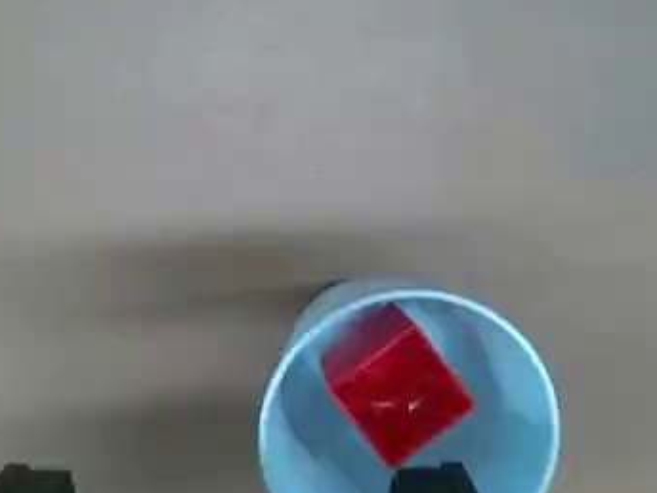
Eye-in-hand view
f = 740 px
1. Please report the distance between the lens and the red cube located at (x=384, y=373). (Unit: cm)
About 21.1 centimetres.
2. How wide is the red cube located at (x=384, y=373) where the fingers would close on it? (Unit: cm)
About 3.0 centimetres.
